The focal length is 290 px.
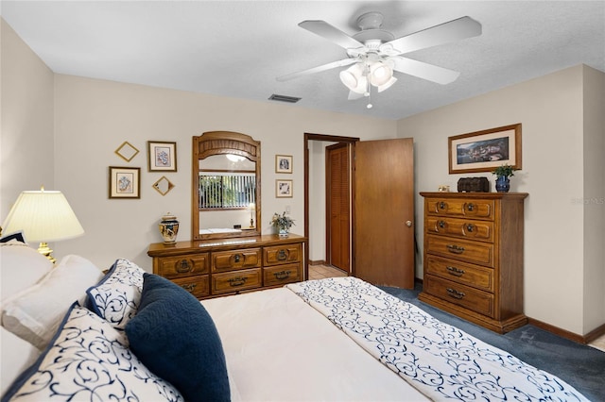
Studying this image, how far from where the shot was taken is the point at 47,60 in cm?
253

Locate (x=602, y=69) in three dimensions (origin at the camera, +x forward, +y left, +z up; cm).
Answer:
(275, -284, 125)

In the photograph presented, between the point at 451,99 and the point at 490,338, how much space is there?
108 inches

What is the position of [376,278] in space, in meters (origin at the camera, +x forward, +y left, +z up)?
(4.26, -1.09, -1.15)

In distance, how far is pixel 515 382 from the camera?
1.05 metres

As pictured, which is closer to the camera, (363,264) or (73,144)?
(73,144)

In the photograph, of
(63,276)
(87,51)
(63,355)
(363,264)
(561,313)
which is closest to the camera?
(63,355)

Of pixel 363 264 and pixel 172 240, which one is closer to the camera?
pixel 172 240

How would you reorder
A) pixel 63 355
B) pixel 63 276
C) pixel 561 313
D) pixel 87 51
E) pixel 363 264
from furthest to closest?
pixel 363 264 > pixel 561 313 > pixel 87 51 > pixel 63 276 > pixel 63 355

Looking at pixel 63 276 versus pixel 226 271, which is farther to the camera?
pixel 226 271

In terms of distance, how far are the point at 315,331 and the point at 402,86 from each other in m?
2.76

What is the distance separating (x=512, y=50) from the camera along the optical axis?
2363mm

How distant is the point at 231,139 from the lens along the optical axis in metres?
3.51

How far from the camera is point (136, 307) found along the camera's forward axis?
1148 mm

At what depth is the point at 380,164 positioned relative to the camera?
13.9ft

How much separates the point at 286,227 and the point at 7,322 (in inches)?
116

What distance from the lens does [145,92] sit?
3119mm

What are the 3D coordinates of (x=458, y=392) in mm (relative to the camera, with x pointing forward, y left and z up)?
(992, -535, -655)

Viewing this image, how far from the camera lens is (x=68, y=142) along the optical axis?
2850 mm

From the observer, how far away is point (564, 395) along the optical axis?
1.03 meters

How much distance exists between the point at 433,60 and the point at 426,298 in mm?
2694

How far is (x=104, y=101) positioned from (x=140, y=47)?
100 centimetres

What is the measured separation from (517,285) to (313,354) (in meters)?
2.88
